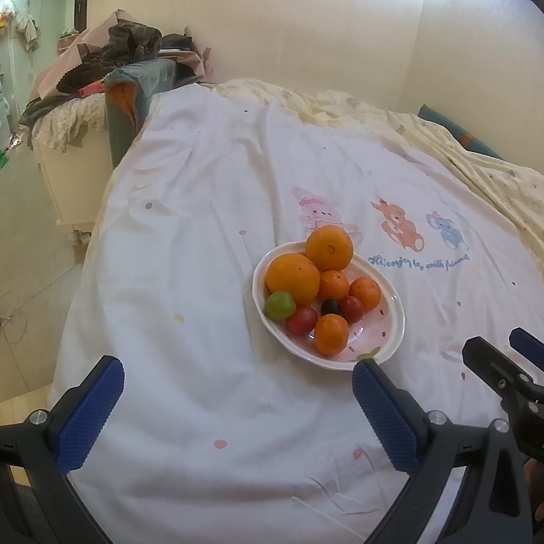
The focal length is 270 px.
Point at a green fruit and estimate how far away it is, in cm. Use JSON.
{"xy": [279, 305], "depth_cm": 27.3}
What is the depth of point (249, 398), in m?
0.234
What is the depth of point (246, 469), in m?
0.183
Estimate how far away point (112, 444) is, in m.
0.177
